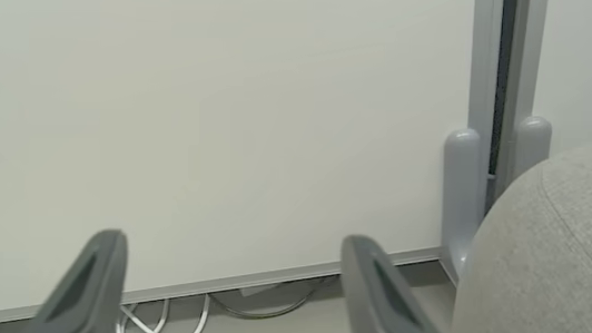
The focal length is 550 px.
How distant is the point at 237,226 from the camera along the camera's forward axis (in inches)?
25.91

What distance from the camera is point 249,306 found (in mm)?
755

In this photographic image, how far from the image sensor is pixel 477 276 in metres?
0.389

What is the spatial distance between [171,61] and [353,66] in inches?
7.38

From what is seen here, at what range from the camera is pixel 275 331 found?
71.4 cm

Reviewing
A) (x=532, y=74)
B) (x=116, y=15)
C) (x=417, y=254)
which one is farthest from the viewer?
(x=417, y=254)

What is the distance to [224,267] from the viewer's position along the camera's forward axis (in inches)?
26.96

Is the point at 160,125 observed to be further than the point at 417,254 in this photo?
No

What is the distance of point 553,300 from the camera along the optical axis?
0.967 feet

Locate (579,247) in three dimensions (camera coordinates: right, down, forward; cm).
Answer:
(15.1, 4.4, 30.2)

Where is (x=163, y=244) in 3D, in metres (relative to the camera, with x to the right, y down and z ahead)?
(-0.166, 0.097, 0.658)

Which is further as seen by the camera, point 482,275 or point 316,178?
point 316,178

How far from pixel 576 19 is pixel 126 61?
46.1cm

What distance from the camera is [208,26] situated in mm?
548

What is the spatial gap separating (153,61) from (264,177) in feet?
0.588

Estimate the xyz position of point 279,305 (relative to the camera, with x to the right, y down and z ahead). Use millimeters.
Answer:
(-23, 196, 752)

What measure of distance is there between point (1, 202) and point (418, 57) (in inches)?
19.51

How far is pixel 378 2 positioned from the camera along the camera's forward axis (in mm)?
560

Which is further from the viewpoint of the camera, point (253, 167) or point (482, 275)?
point (253, 167)

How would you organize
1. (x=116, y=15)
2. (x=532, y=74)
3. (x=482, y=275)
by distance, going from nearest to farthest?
(x=482, y=275), (x=116, y=15), (x=532, y=74)

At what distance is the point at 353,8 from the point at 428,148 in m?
0.185

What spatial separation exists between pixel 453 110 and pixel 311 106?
0.518 ft

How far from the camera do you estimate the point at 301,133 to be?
61.3 cm
